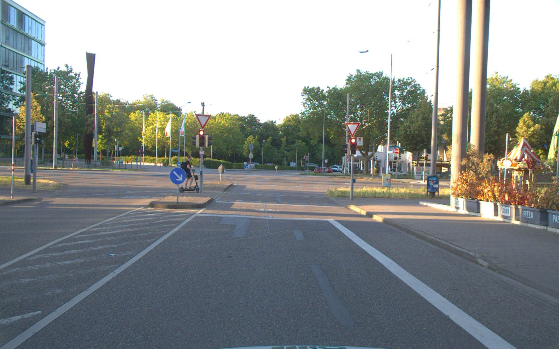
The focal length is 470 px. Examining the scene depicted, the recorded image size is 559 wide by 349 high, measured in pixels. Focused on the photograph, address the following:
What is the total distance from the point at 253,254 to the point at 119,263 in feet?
7.64

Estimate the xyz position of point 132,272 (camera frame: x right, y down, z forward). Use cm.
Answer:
(-221, 141, 685)

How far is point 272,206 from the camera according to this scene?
1958 cm

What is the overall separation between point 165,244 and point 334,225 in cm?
547

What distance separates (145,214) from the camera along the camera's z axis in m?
14.7

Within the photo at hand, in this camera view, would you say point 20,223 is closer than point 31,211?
Yes

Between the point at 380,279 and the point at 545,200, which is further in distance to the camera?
the point at 545,200

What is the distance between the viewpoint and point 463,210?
17.2 m

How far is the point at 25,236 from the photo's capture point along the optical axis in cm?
1026

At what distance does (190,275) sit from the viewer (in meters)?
6.81

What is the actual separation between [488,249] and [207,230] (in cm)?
632

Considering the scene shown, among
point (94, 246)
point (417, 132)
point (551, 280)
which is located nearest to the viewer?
point (551, 280)

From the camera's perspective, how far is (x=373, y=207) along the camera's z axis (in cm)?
1888

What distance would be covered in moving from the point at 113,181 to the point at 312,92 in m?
49.0

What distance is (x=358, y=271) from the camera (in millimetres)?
7307

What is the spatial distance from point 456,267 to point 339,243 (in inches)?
114

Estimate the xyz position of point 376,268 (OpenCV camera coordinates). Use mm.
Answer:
(1491, 1477, 7546)

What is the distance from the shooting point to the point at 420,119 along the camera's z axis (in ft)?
224

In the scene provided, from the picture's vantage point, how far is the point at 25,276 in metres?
6.53

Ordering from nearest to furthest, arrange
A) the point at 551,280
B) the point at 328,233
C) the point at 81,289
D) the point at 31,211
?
the point at 81,289, the point at 551,280, the point at 328,233, the point at 31,211

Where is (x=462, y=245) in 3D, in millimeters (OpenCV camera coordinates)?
(3643, 1442, 9612)

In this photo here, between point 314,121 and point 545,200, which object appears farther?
point 314,121

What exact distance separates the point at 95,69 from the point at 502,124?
217 ft
